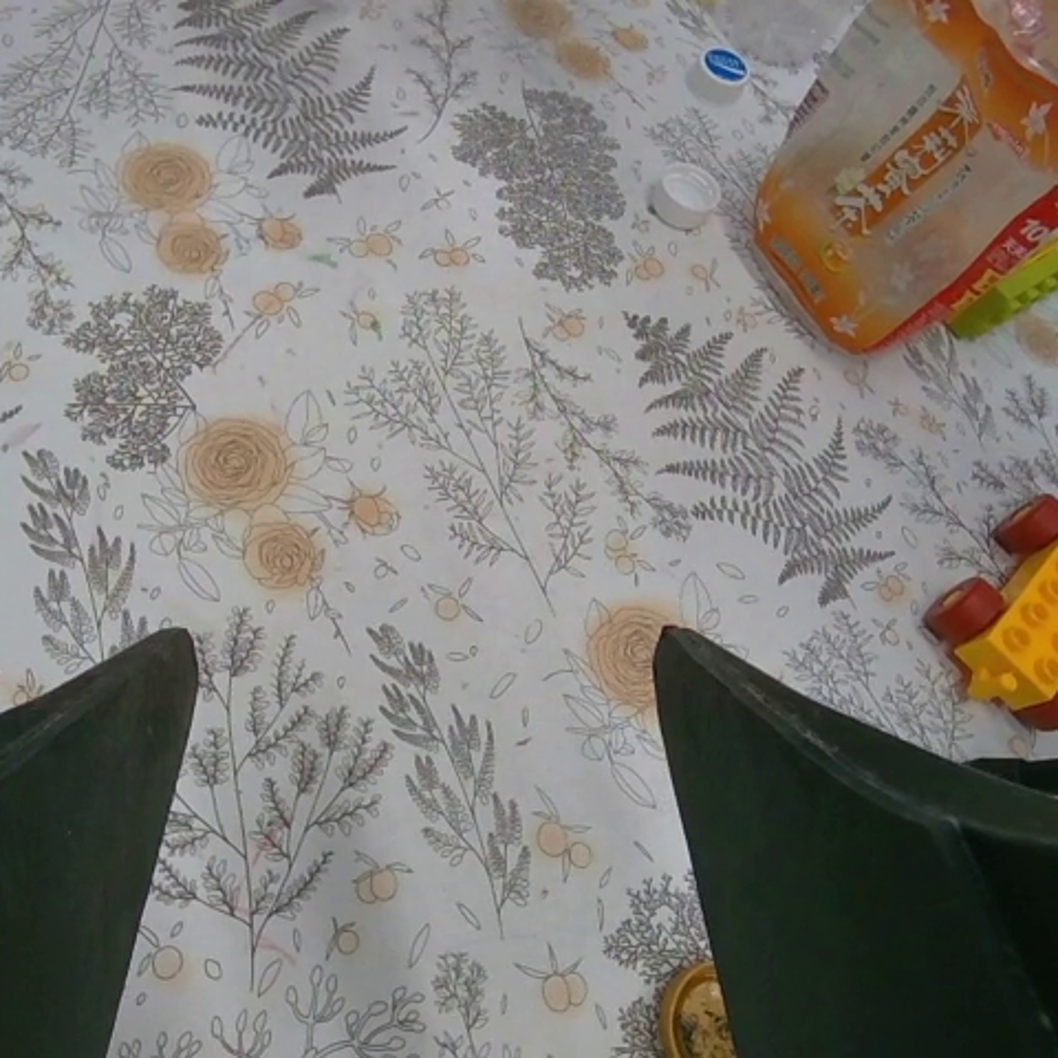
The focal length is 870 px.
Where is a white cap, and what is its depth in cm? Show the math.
Position in the image: (684, 197)
Opposite edges: (662, 177), (707, 215)
Apparent size = √((707 - 662)² + (215 - 177)²) = 59 px
True size ≈ 3.0 cm
Depth = focal length · true size / apparent size = 870 · 3.0 / 59 = 44.2 cm
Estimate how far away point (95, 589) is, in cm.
30.3
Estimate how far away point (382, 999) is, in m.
0.27
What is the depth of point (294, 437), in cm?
34.1
